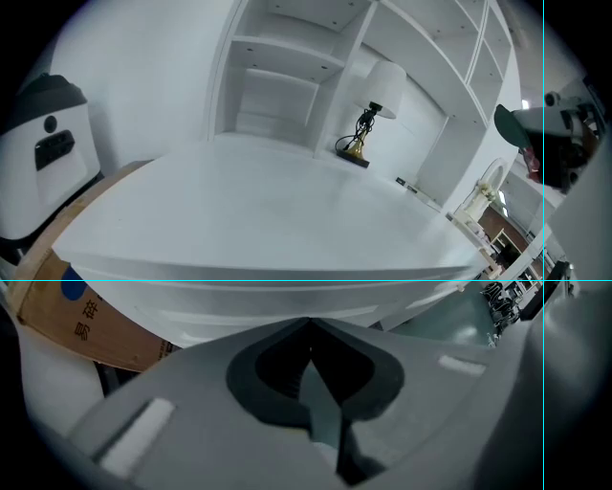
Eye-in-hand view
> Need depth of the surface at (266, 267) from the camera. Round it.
about 7 cm
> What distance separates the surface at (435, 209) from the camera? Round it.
about 55 cm
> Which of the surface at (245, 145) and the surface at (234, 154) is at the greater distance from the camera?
the surface at (245, 145)
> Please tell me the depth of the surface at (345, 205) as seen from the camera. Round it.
about 16 cm
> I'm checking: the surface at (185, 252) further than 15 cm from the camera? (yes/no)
no
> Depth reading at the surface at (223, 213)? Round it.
about 9 cm
